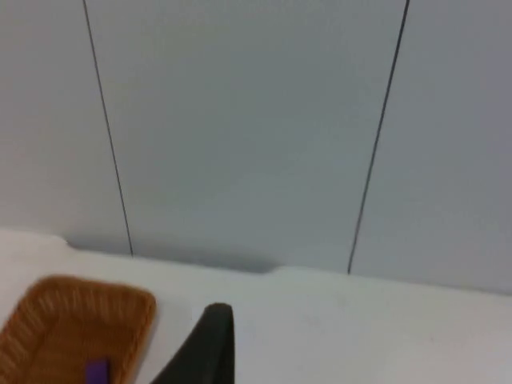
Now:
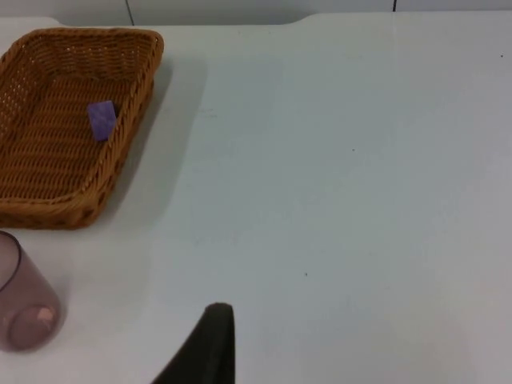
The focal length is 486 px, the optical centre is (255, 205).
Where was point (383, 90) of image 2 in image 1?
[335, 361]
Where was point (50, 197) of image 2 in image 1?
out of view
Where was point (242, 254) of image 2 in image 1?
out of view
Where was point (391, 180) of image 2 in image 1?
out of view
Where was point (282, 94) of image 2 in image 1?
[251, 354]
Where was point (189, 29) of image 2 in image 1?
[179, 269]
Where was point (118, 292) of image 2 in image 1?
out of view
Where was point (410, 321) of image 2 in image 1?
out of view
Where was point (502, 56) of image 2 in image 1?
[433, 337]
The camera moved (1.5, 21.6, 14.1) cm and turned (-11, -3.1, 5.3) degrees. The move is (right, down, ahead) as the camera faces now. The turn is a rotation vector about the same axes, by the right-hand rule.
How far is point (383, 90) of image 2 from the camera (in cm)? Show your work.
In image 1: (335, 361)
Lens distortion: small
Corrected for the turn = (335, 361) rotated by (11, 3.1, -5.3) degrees = (368, 255)
Shift in y = 255 - 90 = 165 px
Pixels from centre = 255 - 205 = 50 px
Depth = (focal length · move down - pixels from centre · move ahead) / shift = (486 · 21.6 - 50 · 14.1) / 165 = (10497.6 - 705) / 165 = 9792.6 / 165 = 59.3 cm
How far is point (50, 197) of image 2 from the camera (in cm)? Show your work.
In image 1: out of view, so can't triangulate
Depth ≈ 52.5 cm
